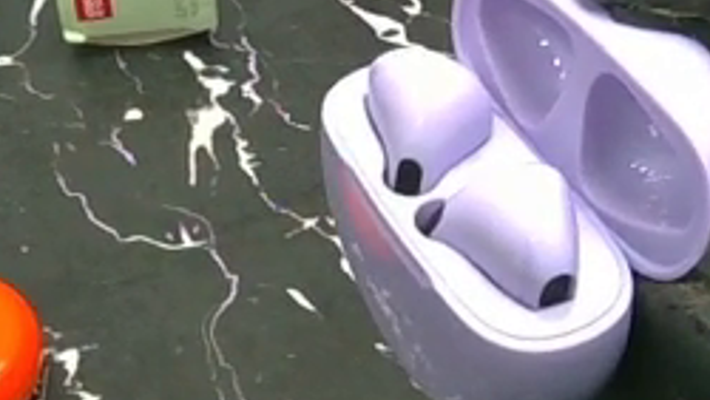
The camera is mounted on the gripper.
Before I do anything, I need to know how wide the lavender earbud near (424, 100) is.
Roughly 0.014 m
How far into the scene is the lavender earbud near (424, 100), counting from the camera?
Roughly 0.129 m
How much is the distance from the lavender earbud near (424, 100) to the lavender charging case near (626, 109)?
Roughly 0.022 m
